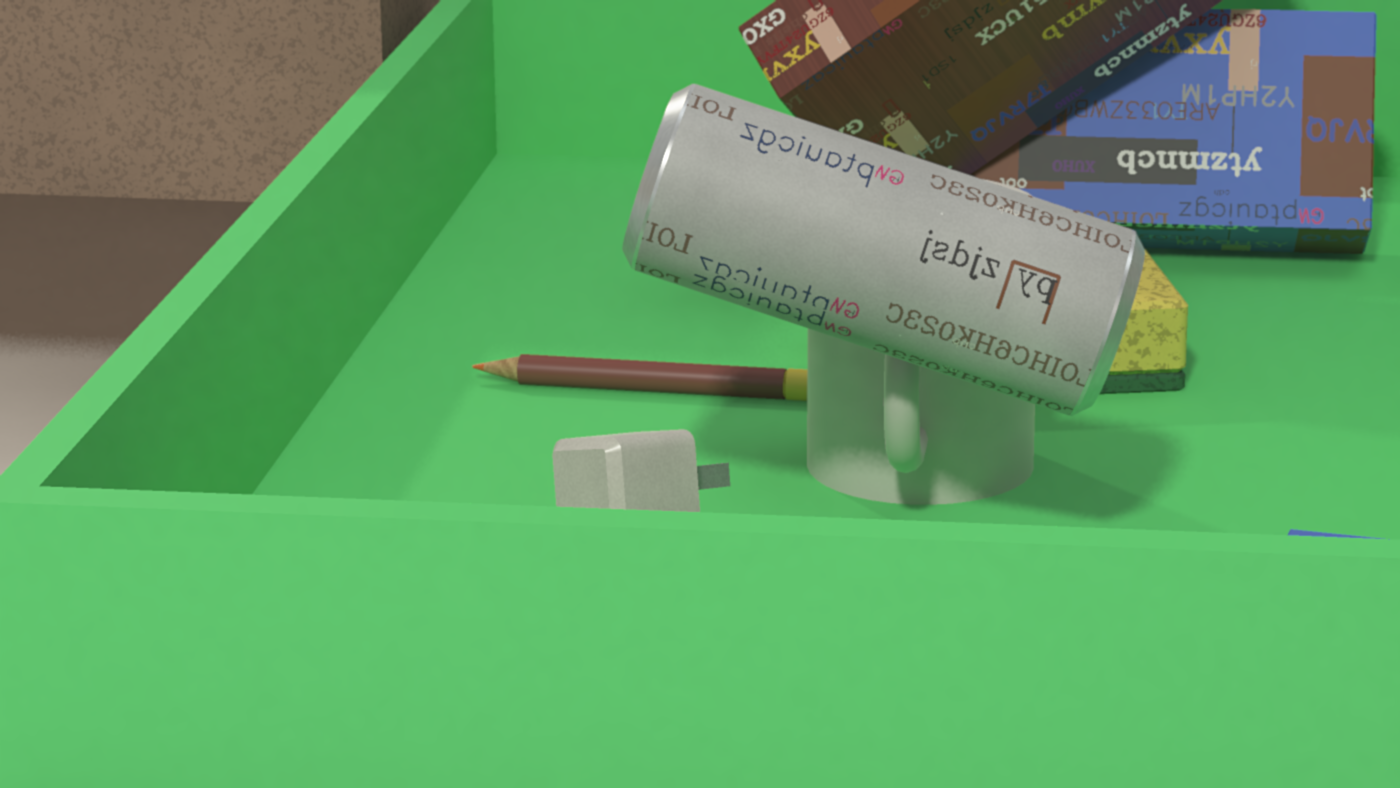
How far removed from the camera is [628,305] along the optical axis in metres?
1.191

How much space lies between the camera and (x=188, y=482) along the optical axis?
0.950 meters

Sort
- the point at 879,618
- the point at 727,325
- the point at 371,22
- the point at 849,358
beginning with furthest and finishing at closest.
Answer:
1. the point at 371,22
2. the point at 727,325
3. the point at 849,358
4. the point at 879,618

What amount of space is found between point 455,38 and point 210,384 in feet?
1.159

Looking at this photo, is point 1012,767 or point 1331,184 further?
point 1331,184

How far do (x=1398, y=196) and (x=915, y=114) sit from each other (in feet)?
0.756

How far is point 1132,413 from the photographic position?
108.1 centimetres

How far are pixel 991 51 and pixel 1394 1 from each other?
8.60 inches

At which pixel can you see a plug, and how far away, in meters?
[633,472], 0.883 meters

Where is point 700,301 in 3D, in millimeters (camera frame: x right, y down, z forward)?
(0, -32, 1195)

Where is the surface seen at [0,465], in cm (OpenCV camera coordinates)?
(-21.3, 2.2, 105.3)

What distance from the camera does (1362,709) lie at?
2.566 ft

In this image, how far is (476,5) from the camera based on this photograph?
52.43 inches

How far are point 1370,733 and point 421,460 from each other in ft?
1.172

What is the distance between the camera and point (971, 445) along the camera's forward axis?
1.003 m

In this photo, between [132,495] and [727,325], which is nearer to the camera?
[132,495]

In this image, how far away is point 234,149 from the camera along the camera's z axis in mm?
1325

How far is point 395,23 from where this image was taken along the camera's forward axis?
52.09 inches
